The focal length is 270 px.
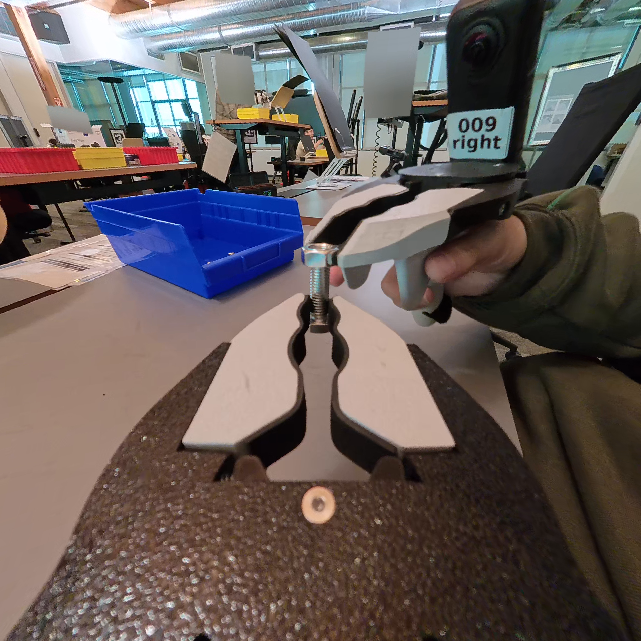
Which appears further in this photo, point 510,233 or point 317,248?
point 510,233

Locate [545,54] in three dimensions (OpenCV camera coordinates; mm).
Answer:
(3948, -4670, 4729)

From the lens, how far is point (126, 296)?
384mm

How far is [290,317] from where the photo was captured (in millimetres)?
107

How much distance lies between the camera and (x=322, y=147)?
4949 millimetres

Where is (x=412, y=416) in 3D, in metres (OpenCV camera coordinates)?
(0.024, 0.025, 0.069)

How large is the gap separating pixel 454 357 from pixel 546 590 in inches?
9.81

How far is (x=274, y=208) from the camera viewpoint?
48.2 cm

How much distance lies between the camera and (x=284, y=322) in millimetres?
105

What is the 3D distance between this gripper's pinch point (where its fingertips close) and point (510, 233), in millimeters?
137

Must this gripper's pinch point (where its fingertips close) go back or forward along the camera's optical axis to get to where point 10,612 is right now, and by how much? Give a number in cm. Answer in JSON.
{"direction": "back", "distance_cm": 1.9}

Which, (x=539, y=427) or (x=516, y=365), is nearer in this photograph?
(x=539, y=427)

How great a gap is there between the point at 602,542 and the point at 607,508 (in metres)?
0.016

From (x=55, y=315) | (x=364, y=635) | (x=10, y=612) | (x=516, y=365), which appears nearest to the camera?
(x=364, y=635)

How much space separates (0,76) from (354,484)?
8.503m

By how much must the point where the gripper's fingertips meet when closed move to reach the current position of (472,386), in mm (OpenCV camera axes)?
(134, 69, 93)

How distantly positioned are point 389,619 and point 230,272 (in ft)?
1.230

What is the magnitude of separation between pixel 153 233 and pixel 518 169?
1.298 ft

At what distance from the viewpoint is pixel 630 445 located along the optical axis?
0.499 ft

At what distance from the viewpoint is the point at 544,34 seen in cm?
440.7

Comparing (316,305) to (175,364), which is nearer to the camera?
(316,305)

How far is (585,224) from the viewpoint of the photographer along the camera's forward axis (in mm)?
183

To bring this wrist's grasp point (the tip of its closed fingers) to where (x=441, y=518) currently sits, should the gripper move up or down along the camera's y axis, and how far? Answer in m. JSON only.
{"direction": "down", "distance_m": 0.045}

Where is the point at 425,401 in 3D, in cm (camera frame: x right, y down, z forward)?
(2.9, 2.2, 7.3)

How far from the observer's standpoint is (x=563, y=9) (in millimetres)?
4038

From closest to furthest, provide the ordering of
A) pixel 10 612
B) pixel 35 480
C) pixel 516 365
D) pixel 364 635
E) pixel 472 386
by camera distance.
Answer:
pixel 364 635, pixel 10 612, pixel 35 480, pixel 472 386, pixel 516 365

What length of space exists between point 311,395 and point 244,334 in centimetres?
14.6
